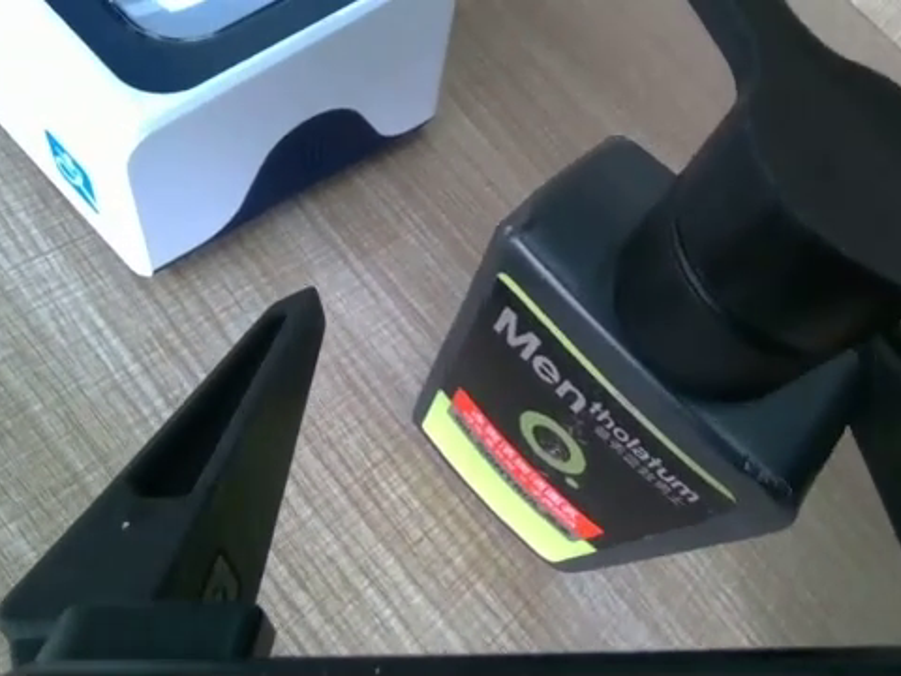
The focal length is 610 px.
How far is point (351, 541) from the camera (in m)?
0.153
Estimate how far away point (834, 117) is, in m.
0.066
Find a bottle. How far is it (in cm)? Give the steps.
Location: (633, 410)
Endpoints: (544, 186), (848, 419)
Apparent size = sqrt((848 - 544)**2 + (419 - 186)**2) = 383 px
Actual size ~ 6.0 cm
Depth = focal length * actual size / apparent size = 610 * 6.0 / 383 = 9.6 cm
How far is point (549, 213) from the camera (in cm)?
9.1
